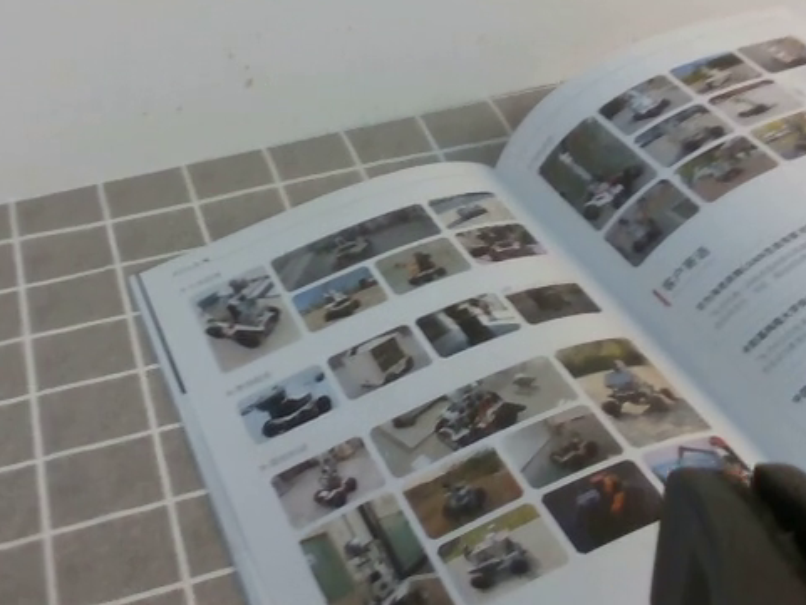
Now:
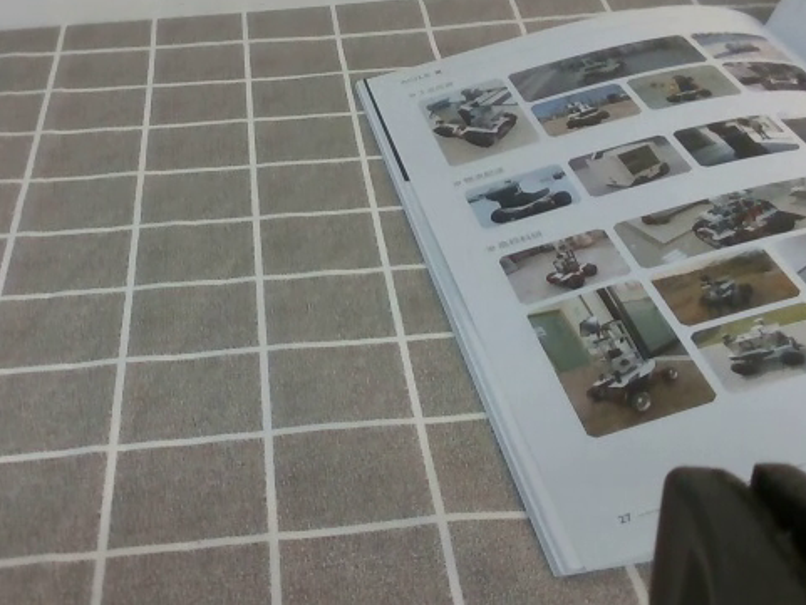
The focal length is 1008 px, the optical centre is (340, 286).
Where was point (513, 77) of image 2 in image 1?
[275, 264]
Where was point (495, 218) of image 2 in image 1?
[265, 431]
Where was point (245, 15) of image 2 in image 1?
[13, 207]
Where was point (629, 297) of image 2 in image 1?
[384, 512]
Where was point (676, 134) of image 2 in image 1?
[417, 322]
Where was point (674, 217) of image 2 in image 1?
[419, 417]
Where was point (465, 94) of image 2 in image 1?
[232, 286]
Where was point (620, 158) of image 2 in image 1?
[372, 353]
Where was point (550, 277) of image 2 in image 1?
[317, 496]
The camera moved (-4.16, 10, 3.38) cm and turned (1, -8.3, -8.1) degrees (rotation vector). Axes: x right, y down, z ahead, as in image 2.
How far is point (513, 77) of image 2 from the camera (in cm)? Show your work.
Match in image 1: (275, 264)
Lens distortion: small
With the camera's turn undone = (275, 264) rotated by (-1, 8.3, 8.1) degrees = (423, 283)
Parallax in y = 283 − 77 = 206 px
Pixels from centre = 283 − 286 = -3 px
Depth = (focal length × move down − pixels from centre × move ahead) / parallax = (1008 × 10 − (-3) × 3.38) / 206 = (10080 − (-10.14)) / 206 = 10090.14 / 206 = 49.0 cm
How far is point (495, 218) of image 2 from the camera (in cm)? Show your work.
Match in image 1: (265, 431)
Lens distortion: small
With the camera's turn undone = (265, 431) rotated by (-1, 8.3, 8.1) degrees = (390, 447)
Parallax in y = 447 − 218 = 229 px
Pixels from centre = 447 − 286 = 161 px
Depth = (focal length × move down − pixels from centre × move ahead) / parallax = (1008 × 10 − 161 × 3.38) / 229 = (10080 − 544.18) / 229 = 9535.82 / 229 = 41.6 cm
